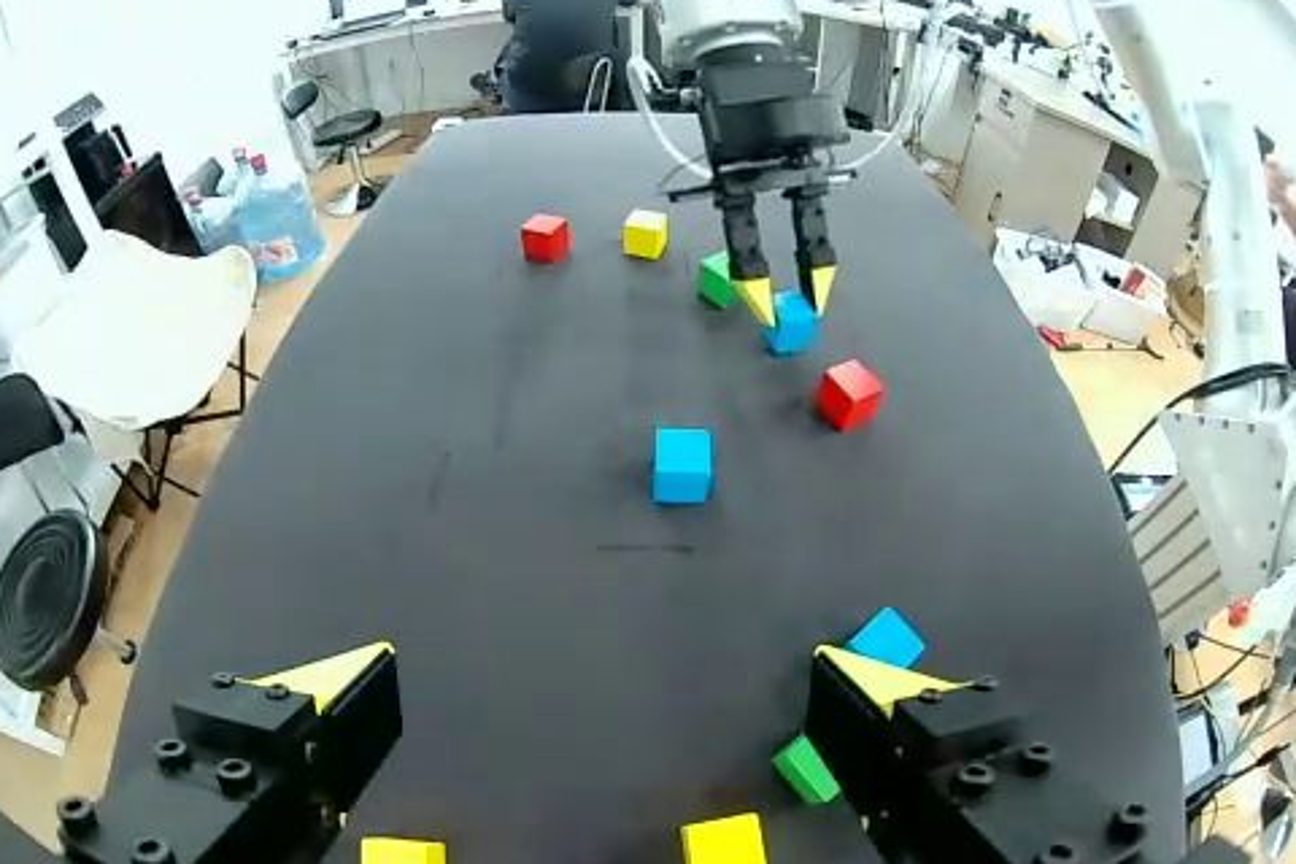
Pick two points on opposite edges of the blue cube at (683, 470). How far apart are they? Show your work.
Actual size ≈ 4.2 cm
Endpoints: (683, 427), (683, 503)
Size in the image = 503 − 427 = 76 px
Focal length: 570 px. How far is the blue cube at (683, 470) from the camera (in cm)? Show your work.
Depth = focal length × actual size ÷ size in the image = 570 × 4.2 ÷ 76 = 31.5 cm
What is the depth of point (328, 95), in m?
2.601
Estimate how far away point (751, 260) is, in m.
0.355
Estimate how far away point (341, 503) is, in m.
0.332
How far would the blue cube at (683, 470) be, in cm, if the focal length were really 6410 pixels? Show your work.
Depth = focal length × actual size ÷ size in the image = 6410 × 4.2 ÷ 76 = 354.2 cm
